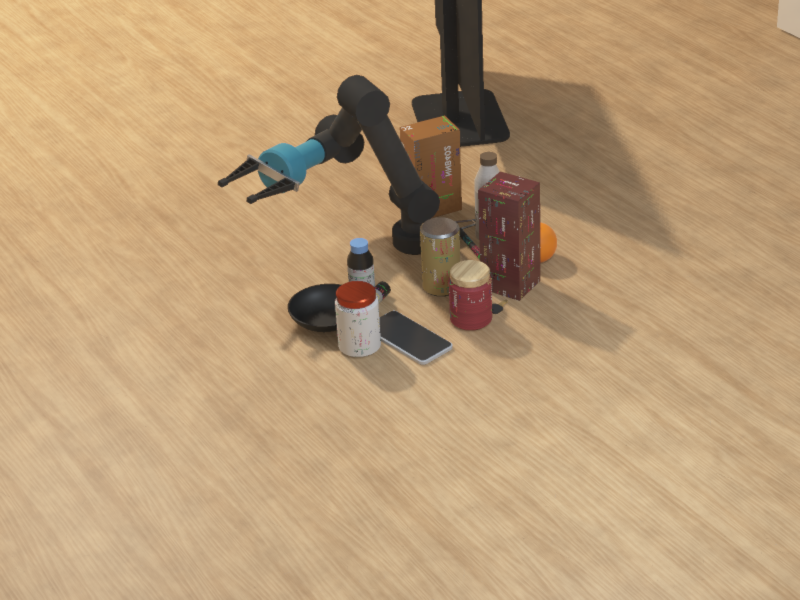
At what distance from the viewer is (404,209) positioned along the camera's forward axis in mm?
3027

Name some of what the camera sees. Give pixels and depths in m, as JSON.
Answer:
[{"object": "monitor", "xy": [465, 73], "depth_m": 3.311}, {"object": "box", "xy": [436, 159], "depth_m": 3.115}]

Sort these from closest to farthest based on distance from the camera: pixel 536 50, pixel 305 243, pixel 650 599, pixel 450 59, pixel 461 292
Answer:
1. pixel 650 599
2. pixel 461 292
3. pixel 305 243
4. pixel 450 59
5. pixel 536 50

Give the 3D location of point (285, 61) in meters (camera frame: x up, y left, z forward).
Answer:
(0.513, 0.246, 3.750)

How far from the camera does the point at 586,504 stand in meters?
2.495

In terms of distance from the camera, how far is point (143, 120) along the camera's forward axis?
3.551 meters

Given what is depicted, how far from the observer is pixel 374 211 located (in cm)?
320.6

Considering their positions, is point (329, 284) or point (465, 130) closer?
point (329, 284)

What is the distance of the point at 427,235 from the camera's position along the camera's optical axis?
114.14 inches

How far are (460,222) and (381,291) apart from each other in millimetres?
288

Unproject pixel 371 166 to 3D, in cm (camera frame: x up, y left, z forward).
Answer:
(25.6, 5.5, 334.8)

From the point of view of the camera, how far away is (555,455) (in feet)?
8.500

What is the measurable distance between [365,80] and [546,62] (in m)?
0.880

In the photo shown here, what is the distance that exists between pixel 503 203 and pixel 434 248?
5.65 inches

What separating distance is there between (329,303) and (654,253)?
578 mm

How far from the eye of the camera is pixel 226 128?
138.00 inches

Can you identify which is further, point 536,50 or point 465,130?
point 536,50

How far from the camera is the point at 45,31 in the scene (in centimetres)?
393.6
